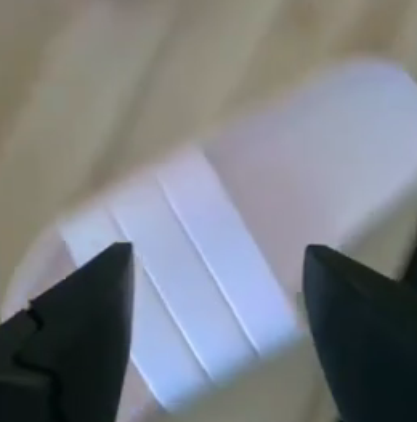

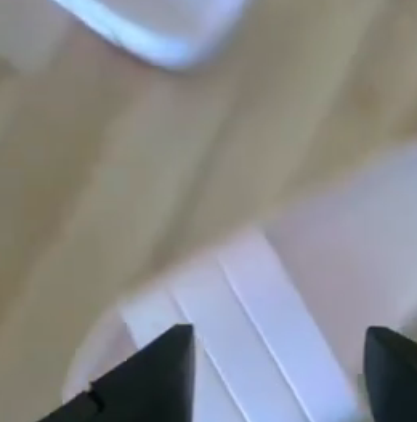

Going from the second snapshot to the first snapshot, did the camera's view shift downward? yes
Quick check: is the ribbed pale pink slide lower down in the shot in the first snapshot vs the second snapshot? no
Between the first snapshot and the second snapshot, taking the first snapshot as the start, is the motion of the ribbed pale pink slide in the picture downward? yes
